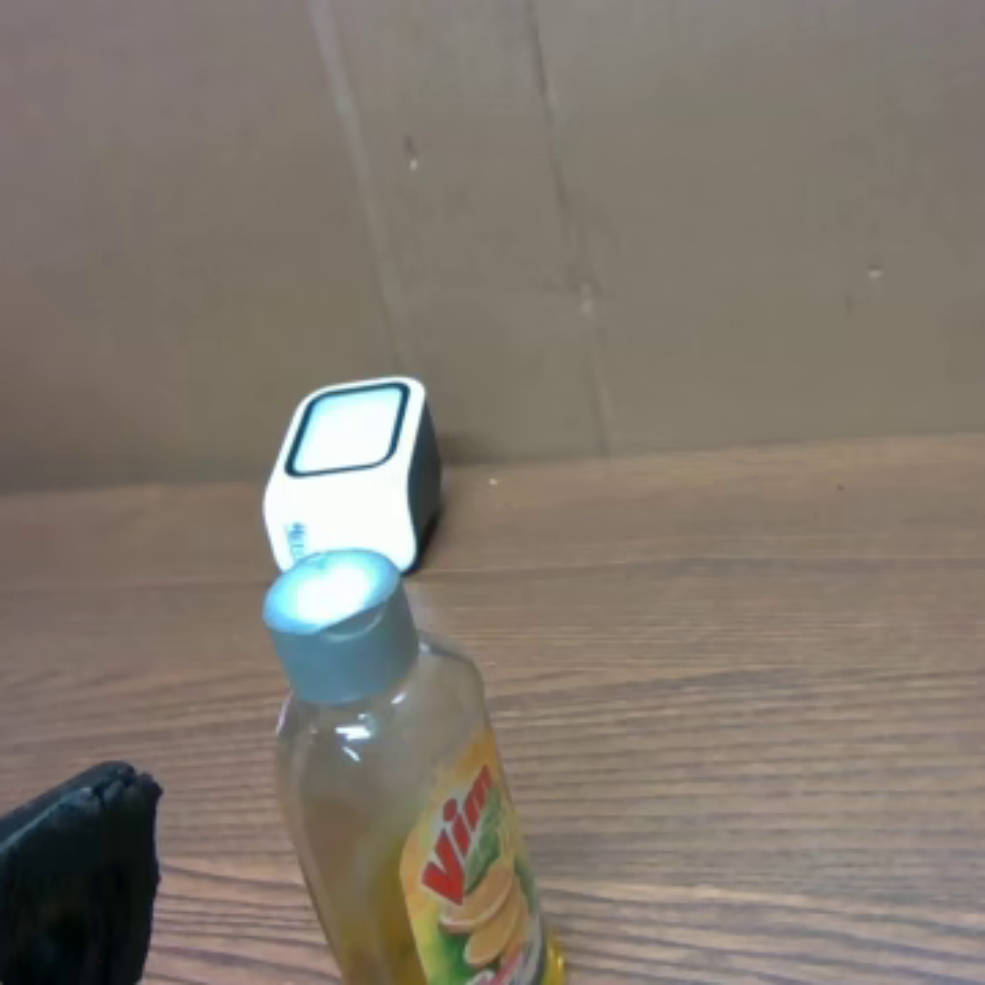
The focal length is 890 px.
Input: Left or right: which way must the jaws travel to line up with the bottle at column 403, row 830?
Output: left
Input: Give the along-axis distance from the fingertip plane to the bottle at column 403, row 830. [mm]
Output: 82
